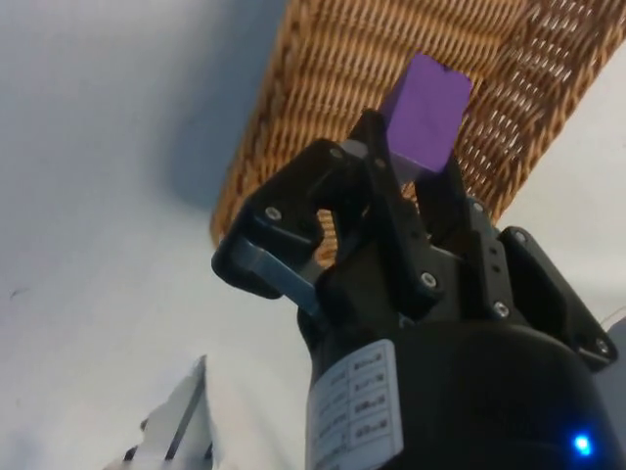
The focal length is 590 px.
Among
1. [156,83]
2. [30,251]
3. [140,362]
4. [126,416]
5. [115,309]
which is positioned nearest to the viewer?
[156,83]

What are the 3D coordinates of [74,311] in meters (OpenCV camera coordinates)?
(-0.178, 0.049, 0.444)

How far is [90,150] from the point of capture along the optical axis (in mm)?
363

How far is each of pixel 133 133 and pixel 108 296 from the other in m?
0.14

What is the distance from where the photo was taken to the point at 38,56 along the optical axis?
1.051 ft

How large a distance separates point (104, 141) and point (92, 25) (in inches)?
2.74

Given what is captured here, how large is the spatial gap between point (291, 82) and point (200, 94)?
5.6 cm

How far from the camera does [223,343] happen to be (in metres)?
0.51

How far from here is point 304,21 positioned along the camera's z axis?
275 millimetres

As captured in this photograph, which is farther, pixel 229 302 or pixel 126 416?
pixel 126 416

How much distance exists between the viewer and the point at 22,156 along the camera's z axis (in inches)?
13.96

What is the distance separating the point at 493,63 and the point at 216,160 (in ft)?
0.61

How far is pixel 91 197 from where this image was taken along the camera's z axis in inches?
15.12

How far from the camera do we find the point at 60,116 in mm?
344

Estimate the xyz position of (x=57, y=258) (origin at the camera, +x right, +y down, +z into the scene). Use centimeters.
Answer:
(-17.6, 0.9, 40.8)

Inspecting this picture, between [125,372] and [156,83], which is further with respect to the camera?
[125,372]

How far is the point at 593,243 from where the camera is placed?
0.54 metres
